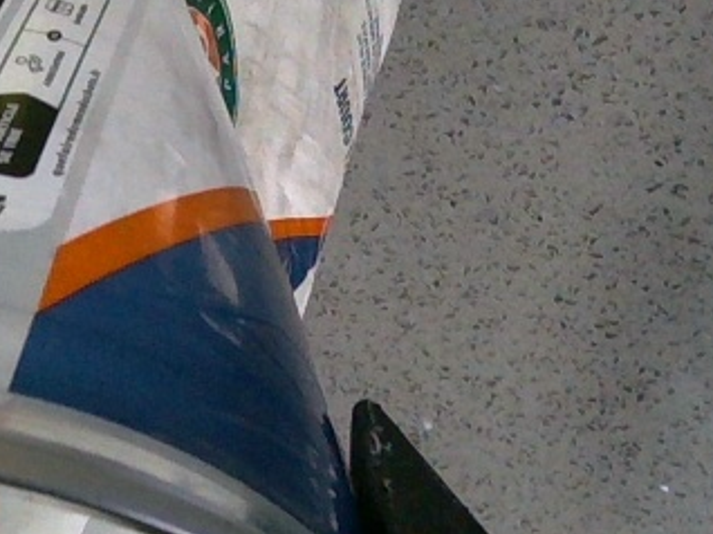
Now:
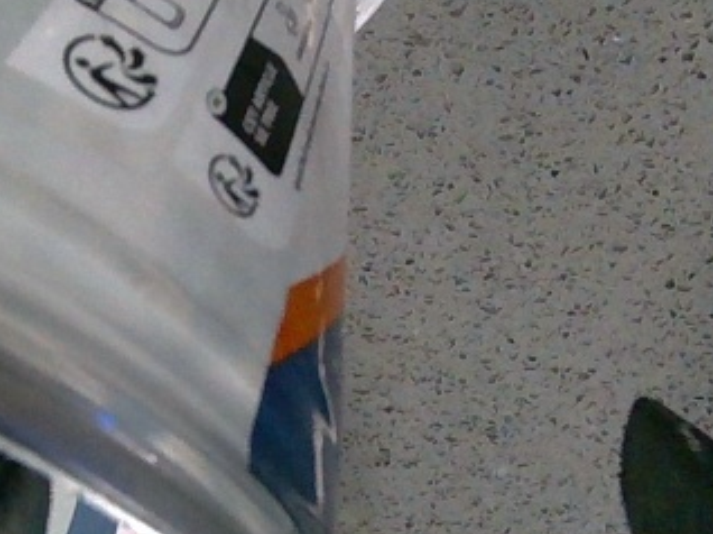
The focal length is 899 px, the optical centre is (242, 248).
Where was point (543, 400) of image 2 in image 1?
[457, 405]
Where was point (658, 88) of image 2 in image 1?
[533, 128]
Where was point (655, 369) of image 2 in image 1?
[551, 374]
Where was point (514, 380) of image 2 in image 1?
[430, 388]
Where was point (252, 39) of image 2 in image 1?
moved
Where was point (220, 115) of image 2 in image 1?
moved
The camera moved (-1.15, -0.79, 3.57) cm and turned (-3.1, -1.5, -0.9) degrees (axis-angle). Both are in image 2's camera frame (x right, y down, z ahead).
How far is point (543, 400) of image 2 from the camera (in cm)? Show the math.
Same point in image 1: (457, 405)
Lens distortion: small
Corrected for the turn = (457, 405) rotated by (3.1, 1.5, 0.9) degrees = (478, 360)
Disparity in x = 478 - 543 = -65 px
Pixels from centre = 478 - 242 = 236 px
Depth = (focal length * move right - pixels from centre * move ahead) / disparity = (899 * (-1.15) - 236 * 3.57) / (-65) = (-1033.85 - 842.52) / (-65) = -1876.37 / (-65) = 28.9 cm
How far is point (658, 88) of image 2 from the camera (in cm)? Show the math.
Same point in image 1: (533, 128)
Lens distortion: small
Corrected for the turn = (533, 128) rotated by (3.1, 1.5, 0.9) degrees = (564, 82)
Disparity in x = 564 - 658 = -94 px
Pixels from centre = 564 - 242 = 322 px
Depth = (focal length * move right - pixels from centre * move ahead) / disparity = (899 * (-1.15) - 322 * 3.57) / (-94) = (-1033.85 - 1149.54) / (-94) = -2183.39 / (-94) = 23.2 cm
